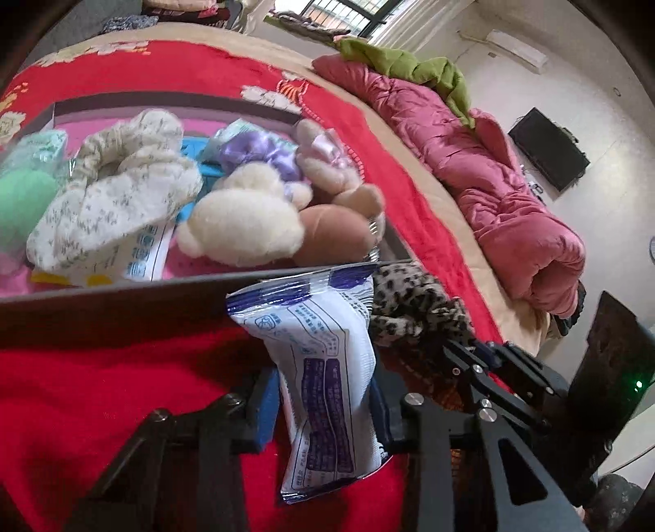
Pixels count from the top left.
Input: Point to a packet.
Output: (x=324, y=368)
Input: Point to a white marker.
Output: Not in frame.
